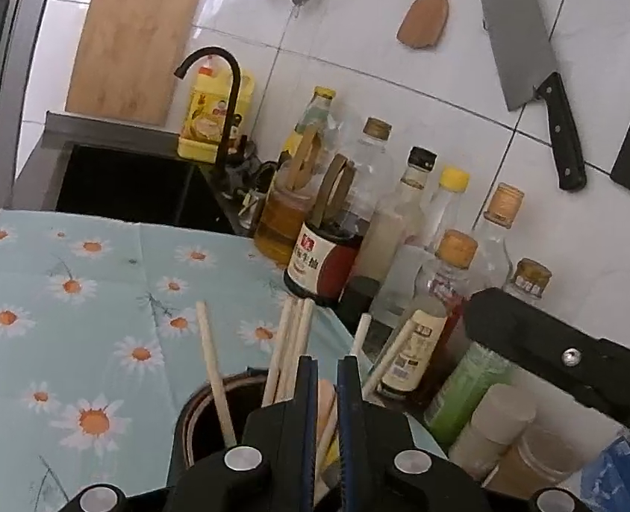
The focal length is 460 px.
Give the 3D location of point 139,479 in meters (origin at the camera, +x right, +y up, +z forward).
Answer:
(-0.132, -0.166, 0.298)

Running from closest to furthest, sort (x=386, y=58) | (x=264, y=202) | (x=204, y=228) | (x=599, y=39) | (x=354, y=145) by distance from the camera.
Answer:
(x=599, y=39), (x=354, y=145), (x=386, y=58), (x=264, y=202), (x=204, y=228)

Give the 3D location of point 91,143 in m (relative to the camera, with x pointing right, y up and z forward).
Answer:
(-0.517, 0.258, 0.955)

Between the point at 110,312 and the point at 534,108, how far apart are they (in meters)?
0.513

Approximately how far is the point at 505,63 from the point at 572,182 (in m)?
0.177

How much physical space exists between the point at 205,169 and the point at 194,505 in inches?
40.46

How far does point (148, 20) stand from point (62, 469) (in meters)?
0.968

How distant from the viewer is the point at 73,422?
319mm

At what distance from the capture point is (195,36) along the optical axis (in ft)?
3.287

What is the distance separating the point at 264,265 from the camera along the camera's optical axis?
0.692m

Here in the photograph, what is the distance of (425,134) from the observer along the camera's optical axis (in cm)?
60.0

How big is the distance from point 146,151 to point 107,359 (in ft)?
2.452

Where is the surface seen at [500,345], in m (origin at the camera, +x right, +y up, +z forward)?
(0.059, -0.028, 0.136)

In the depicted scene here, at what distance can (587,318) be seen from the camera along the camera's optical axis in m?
0.375

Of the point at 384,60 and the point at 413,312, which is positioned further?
the point at 384,60

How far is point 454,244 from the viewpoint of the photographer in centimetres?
40.5

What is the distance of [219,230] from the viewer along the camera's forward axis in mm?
852

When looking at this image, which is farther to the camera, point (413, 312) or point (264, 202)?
point (264, 202)

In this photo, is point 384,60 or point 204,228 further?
point 204,228

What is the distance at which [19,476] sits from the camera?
0.253 m

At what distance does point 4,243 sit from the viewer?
495mm

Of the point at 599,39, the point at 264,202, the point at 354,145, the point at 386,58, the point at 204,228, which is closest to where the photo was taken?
the point at 599,39

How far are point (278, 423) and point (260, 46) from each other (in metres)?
1.142
